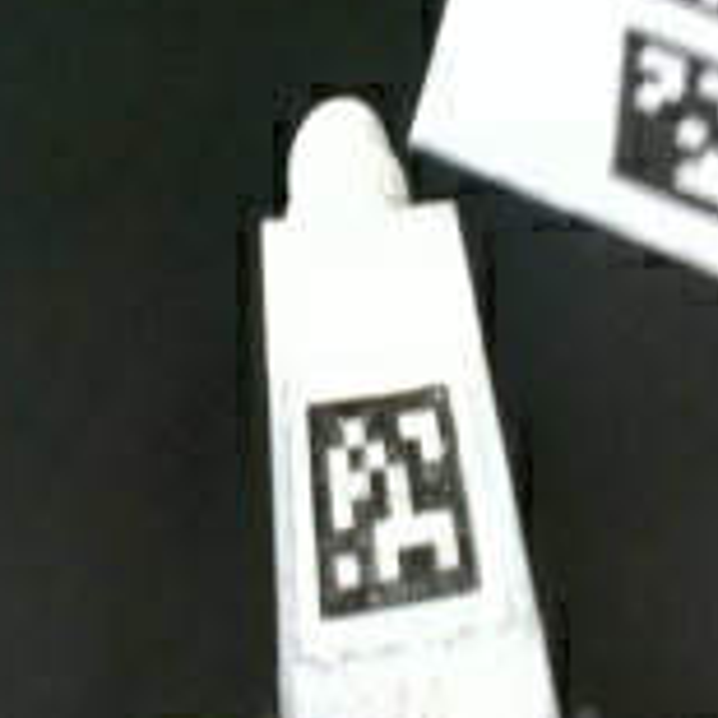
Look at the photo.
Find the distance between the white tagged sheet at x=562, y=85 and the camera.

8.4 in.

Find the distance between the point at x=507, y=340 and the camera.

6.6 in.

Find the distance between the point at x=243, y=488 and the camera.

5.8 in.

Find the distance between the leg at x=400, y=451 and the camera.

3.9 in.

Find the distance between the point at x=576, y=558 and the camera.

5.7 in.

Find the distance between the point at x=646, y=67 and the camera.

8.7 in.

